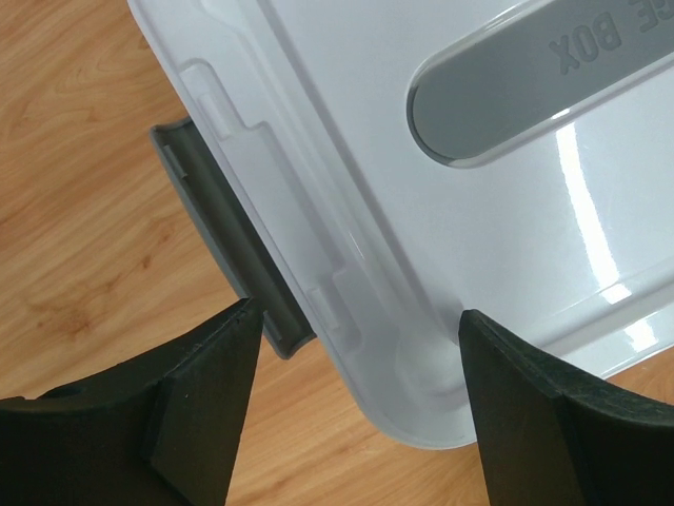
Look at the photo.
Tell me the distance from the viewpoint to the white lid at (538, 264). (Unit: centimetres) 14.4 centimetres
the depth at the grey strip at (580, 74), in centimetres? 13.5 centimetres
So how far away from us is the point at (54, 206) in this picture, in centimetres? 31.5 centimetres
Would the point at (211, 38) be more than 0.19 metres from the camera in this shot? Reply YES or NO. NO
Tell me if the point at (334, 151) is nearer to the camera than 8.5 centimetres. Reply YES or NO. NO
